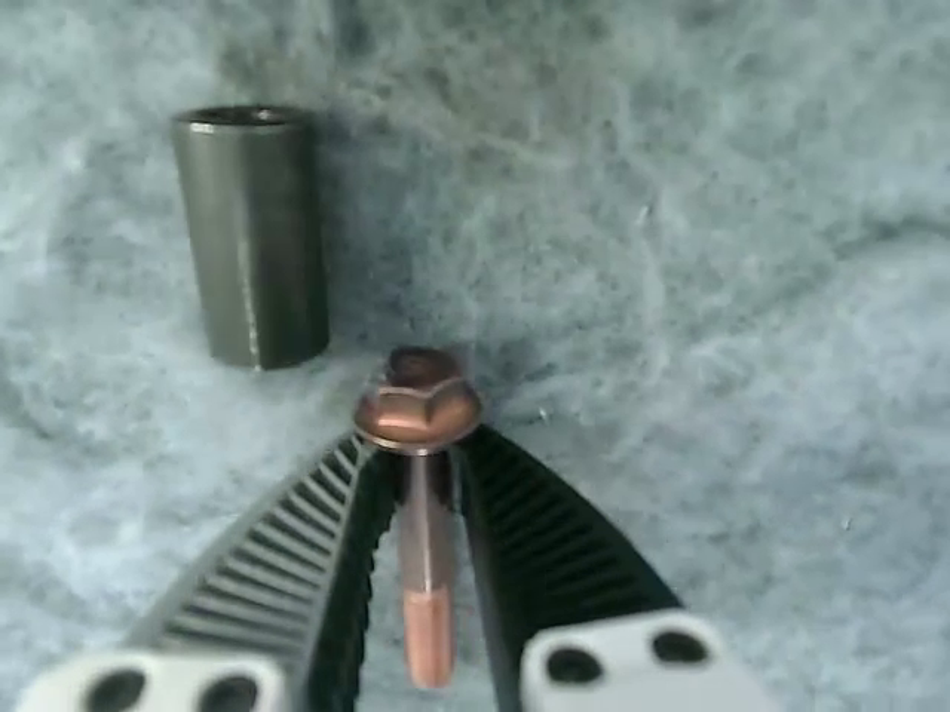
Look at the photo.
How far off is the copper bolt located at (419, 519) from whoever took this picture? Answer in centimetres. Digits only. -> 11.6
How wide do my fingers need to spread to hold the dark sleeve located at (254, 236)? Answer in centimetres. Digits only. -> 1.7
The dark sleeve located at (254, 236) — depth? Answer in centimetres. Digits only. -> 8.5
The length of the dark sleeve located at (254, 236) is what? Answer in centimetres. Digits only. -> 3.4
